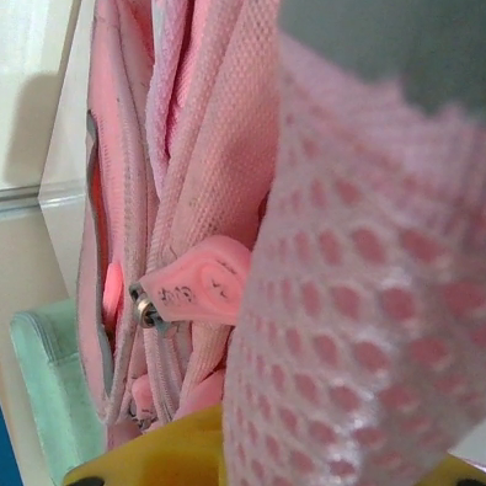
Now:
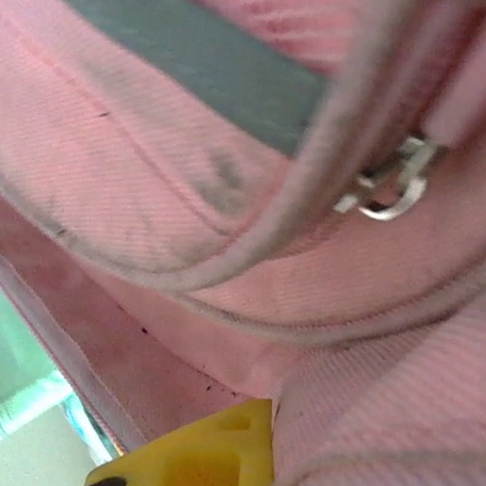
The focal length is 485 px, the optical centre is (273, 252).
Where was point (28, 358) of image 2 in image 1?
hidden
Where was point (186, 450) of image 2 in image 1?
on the gripper
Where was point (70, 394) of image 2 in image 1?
out of view
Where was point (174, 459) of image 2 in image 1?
on the gripper
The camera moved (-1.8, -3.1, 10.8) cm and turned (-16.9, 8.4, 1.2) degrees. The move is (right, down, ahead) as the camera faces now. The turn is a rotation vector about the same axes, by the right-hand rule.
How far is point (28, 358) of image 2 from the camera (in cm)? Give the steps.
Match in image 1: hidden, so can't triangulate
Depth ≈ 46.4 cm
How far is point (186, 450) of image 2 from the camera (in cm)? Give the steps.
Match in image 1: it moves with the camera, so can't triangulate
Depth ≈ 7.2 cm
